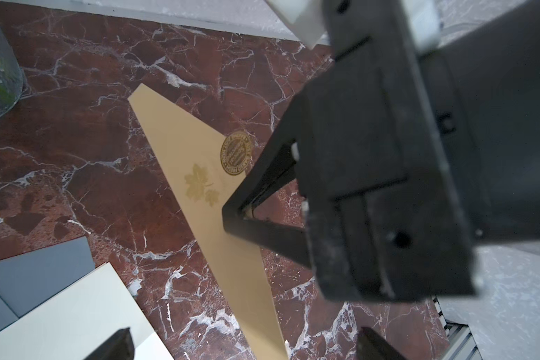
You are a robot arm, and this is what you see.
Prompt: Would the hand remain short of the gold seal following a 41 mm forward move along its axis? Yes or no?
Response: Yes

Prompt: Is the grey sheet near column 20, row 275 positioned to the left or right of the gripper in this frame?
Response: Left

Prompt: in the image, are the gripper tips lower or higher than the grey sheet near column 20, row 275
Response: Lower

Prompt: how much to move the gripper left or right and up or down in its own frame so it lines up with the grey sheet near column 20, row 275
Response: Left 228 mm, down 77 mm

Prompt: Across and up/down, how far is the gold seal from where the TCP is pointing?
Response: Left 4 mm, up 50 mm

